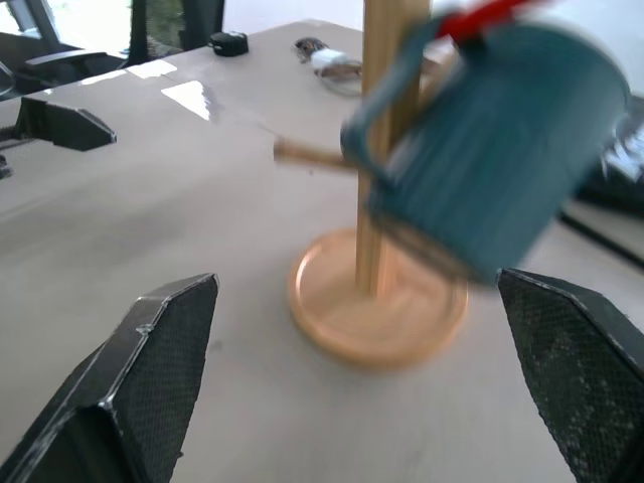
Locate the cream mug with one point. I can't spot any cream mug.
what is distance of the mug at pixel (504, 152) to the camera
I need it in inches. Approx. 5.7 inches.
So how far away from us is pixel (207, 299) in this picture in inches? Approx. 3.7 inches.
